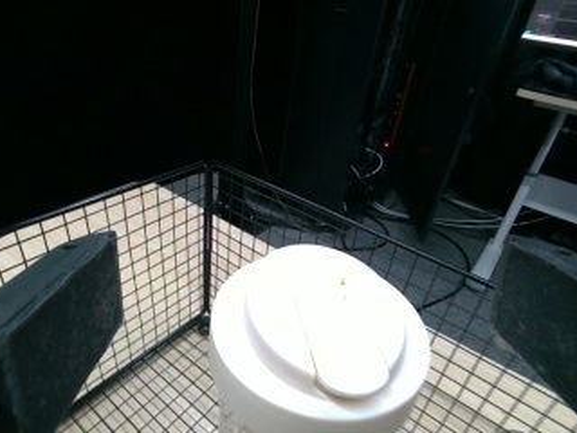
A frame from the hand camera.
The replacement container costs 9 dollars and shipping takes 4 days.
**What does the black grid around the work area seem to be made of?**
It seems to be made of thin metal wire.

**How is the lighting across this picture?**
It is uneven, with a brightly lit foreground and a very dark background.

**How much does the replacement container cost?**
The replacement container costs 9 dollars.

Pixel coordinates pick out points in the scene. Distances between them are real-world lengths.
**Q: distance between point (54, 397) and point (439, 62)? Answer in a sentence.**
The segment joining point (54, 397) and point (439, 62) has a length of 1.57 m.

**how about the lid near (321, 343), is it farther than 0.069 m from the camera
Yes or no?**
yes

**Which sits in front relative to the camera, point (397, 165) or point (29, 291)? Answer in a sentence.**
Comparing how far point (397, 165) and point (29, 291) are from the camera, the nearer is point (29, 291).

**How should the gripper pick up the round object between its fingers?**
Grip its sides gently and keep it upright.

